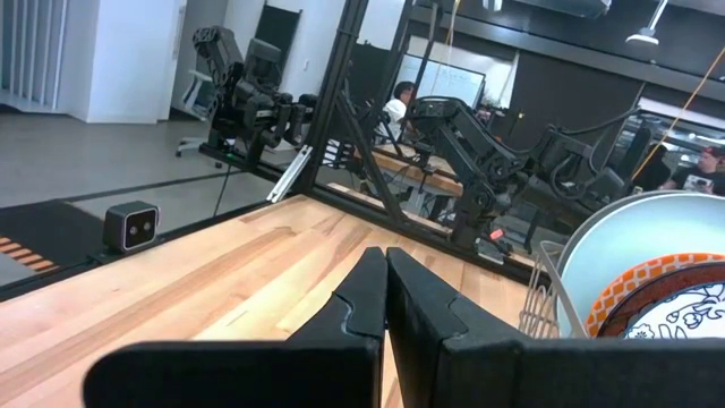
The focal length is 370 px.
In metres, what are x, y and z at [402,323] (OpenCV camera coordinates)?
(0.009, 0.027, 0.083)

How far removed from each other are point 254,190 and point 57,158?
2.556m

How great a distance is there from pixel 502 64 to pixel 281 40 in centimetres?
241.3

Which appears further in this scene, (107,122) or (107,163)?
(107,122)

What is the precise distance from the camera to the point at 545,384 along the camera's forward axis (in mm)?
36

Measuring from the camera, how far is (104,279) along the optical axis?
361 millimetres

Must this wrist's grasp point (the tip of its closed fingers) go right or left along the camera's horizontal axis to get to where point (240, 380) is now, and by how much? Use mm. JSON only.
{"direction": "left", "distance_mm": 22}

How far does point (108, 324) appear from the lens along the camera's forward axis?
311 millimetres

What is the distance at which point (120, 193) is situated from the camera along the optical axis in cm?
231.7

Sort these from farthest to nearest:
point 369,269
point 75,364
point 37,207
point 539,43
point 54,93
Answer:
1. point 539,43
2. point 54,93
3. point 37,207
4. point 75,364
5. point 369,269

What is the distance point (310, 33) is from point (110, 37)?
6.040 ft

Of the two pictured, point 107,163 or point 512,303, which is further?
point 107,163

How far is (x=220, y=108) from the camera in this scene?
0.751 metres

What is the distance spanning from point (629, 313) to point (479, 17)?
441.4 centimetres

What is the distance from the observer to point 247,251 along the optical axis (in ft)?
1.657

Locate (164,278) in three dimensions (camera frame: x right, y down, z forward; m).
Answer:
(-0.209, 0.079, 0.393)

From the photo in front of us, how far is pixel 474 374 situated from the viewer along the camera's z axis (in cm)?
4.8

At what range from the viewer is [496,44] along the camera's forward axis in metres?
4.044

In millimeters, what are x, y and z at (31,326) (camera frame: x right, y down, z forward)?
(-256, 96, 285)

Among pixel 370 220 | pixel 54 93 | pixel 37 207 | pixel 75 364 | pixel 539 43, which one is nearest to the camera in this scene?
pixel 75 364

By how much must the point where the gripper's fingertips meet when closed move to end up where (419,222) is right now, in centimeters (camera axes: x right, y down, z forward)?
(11.7, 2.3, 69.6)

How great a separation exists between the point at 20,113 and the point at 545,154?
414.1 centimetres

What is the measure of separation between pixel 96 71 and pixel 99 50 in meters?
0.188

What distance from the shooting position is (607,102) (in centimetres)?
379.9

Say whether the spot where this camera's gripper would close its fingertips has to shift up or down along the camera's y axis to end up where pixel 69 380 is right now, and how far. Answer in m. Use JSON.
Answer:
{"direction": "down", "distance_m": 0.104}

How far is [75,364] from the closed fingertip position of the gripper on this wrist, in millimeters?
287

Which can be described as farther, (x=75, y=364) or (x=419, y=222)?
(x=419, y=222)
